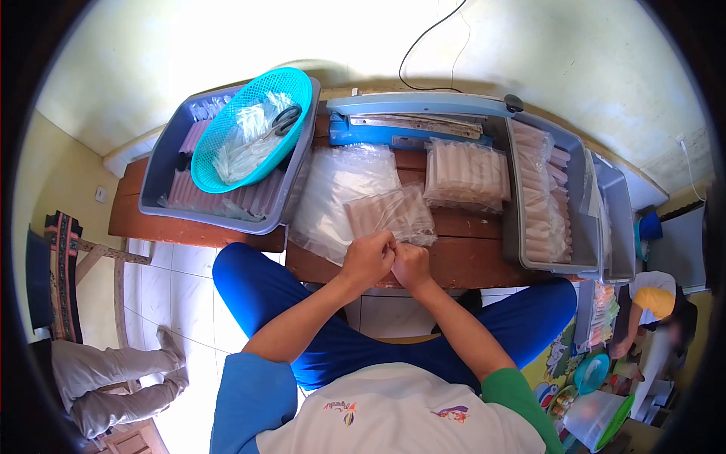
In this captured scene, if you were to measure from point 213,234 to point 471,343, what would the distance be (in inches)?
25.11

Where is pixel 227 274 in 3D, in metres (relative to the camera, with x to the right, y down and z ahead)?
(-0.270, 0.075, 0.390)

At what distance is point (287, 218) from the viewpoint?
0.506 metres

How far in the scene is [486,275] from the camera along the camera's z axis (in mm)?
486

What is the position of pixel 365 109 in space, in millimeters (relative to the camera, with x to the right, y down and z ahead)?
(-2, -270, 443)

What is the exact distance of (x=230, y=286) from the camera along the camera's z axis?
0.388 m

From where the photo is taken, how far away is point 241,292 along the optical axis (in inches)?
15.04

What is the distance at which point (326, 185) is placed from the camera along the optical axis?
0.528m

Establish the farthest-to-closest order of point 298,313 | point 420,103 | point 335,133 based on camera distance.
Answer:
point 335,133 > point 420,103 > point 298,313

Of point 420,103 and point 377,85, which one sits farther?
point 377,85

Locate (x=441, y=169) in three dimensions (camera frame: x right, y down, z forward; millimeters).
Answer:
(152, -134, 442)

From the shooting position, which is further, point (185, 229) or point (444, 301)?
point (185, 229)

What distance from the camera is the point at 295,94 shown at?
44.1 centimetres

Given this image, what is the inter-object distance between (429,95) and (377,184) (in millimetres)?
233

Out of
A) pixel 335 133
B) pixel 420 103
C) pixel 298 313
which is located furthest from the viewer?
pixel 335 133

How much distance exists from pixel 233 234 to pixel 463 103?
0.603 m

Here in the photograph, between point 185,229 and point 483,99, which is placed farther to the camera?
point 185,229

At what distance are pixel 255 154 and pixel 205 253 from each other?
677 millimetres

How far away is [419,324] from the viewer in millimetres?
743

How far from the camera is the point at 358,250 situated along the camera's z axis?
0.388 metres

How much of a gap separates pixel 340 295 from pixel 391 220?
193 millimetres

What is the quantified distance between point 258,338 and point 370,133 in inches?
19.17

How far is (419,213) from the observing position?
490 millimetres
